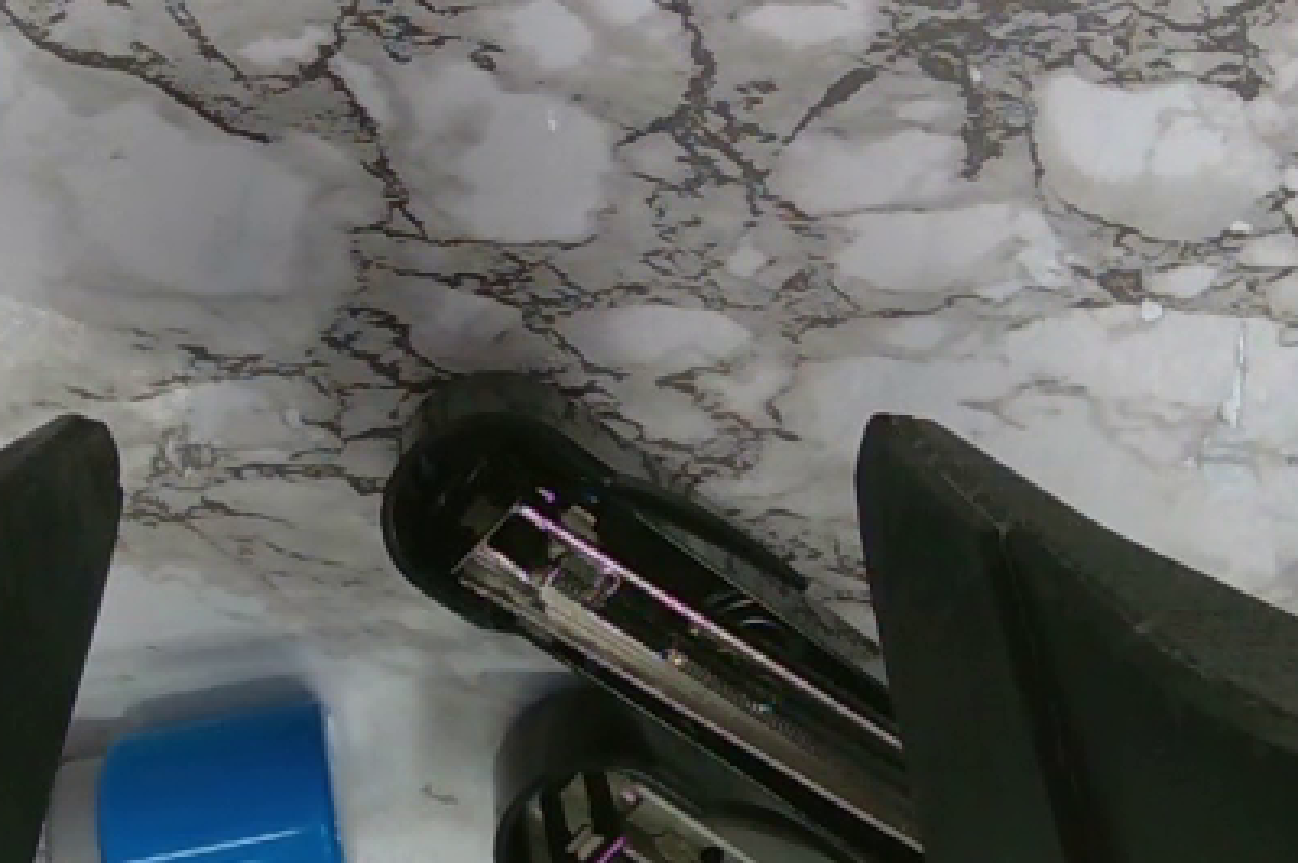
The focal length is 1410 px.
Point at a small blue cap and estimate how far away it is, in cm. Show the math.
Location: (219, 812)
Opposite edges: (97, 844), (333, 798)
Size in the image = √((333 − 97)² + (844 − 798)²) = 240 px
Real size ≈ 3.2 cm
Distance from the camera = focal length × real size / size in the image = 1410 × 3.2 / 240 = 18.8 cm
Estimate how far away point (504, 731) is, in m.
0.22
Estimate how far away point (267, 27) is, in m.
0.18
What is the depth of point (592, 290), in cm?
19.7
